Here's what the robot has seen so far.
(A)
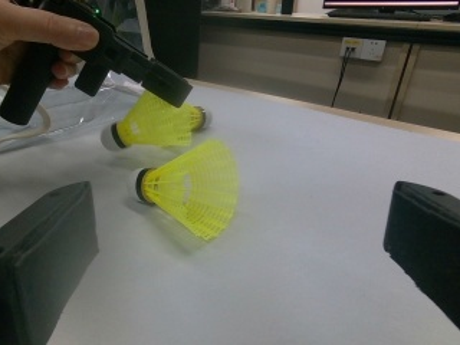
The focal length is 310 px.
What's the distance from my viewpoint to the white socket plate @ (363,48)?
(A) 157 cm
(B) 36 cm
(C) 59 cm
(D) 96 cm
A
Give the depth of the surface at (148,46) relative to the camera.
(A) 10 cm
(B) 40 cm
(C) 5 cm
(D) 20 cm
B
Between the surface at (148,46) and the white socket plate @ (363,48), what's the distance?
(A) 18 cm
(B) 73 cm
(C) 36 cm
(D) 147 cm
D
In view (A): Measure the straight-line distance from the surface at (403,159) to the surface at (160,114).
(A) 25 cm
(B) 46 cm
A
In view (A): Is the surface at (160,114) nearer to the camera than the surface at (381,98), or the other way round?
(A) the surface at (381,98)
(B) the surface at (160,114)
B
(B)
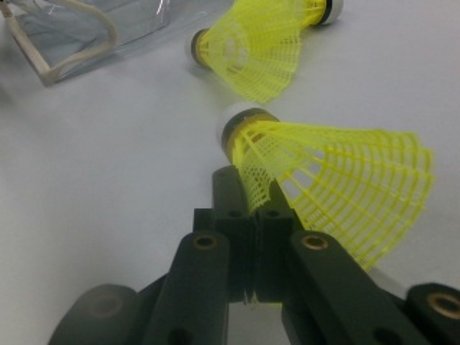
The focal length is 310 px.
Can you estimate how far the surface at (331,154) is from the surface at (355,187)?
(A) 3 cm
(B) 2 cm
B
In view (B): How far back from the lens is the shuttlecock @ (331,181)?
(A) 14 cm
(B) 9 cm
A
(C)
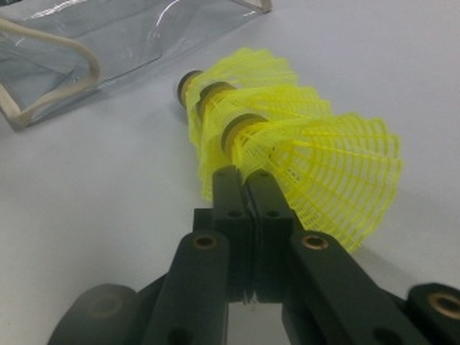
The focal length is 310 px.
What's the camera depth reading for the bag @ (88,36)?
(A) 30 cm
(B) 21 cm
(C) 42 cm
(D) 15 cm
A
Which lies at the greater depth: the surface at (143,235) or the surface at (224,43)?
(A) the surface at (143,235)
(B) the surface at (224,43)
B
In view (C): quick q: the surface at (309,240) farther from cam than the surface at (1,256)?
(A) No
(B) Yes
A
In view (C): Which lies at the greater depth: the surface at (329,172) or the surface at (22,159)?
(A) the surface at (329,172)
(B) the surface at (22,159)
B
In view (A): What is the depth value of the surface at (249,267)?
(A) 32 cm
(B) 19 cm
B
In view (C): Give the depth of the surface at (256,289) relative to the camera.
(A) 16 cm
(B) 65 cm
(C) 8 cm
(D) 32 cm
C
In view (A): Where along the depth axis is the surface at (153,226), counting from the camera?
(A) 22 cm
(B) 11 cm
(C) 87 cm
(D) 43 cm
A
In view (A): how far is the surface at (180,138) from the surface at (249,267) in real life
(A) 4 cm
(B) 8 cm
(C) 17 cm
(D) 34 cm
C
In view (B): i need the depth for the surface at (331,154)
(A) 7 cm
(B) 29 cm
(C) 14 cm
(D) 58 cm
C
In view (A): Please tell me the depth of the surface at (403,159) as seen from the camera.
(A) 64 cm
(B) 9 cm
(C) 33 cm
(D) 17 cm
C
